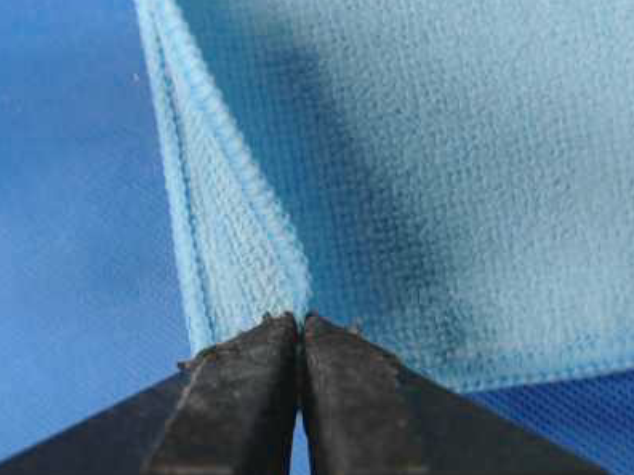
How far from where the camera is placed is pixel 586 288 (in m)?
0.193

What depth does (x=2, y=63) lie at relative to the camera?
9.27 inches

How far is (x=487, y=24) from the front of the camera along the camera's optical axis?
0.204 metres

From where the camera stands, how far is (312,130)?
8.29 inches

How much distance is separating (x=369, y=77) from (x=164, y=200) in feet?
0.164

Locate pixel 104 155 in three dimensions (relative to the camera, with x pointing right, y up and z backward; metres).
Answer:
(-0.046, 0.018, -0.226)

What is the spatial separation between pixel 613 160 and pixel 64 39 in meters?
0.120

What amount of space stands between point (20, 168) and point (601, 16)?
126 mm

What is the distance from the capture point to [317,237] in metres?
0.206

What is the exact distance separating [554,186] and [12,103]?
0.120 metres

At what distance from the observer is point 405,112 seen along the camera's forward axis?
0.676 ft

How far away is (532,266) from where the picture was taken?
196mm

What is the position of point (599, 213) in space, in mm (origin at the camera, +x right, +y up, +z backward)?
(52, 4, -194)

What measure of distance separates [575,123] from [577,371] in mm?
46

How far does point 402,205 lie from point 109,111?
0.069 metres

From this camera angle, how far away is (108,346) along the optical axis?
22.0cm

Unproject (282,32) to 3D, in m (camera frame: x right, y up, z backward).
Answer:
(-0.007, 0.042, -0.215)

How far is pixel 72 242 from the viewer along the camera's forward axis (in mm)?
225
